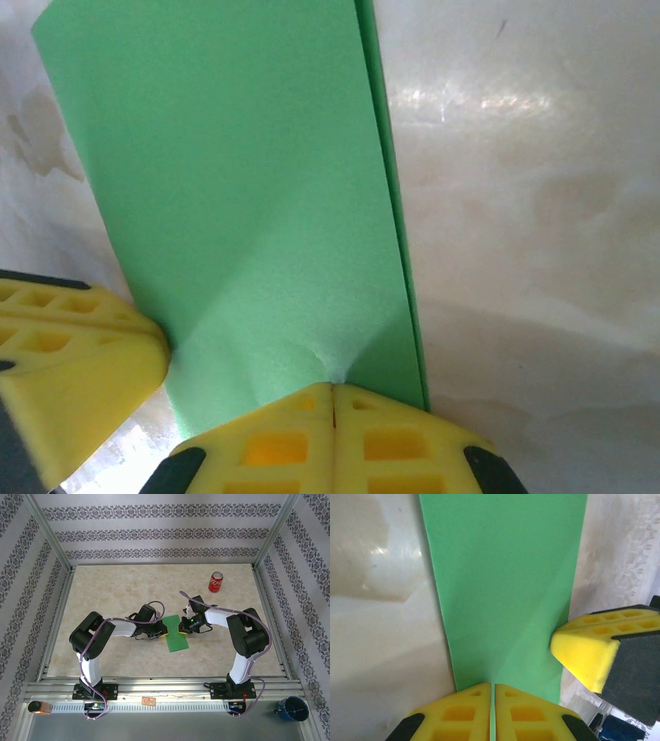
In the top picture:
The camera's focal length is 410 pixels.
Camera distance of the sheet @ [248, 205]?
The sheet @ [248, 205] sits about 0.087m away.
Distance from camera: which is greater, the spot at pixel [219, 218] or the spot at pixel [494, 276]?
Farther: the spot at pixel [219, 218]
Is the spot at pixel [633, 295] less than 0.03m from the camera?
nope
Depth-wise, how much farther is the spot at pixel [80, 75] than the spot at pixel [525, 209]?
Around 0.050m deeper.
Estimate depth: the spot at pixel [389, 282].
Somewhere near 0.073m.
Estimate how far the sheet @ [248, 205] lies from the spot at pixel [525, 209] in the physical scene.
I'd say 0.054m.
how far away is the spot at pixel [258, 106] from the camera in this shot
The camera is 0.076m from the spot at pixel [258, 106].
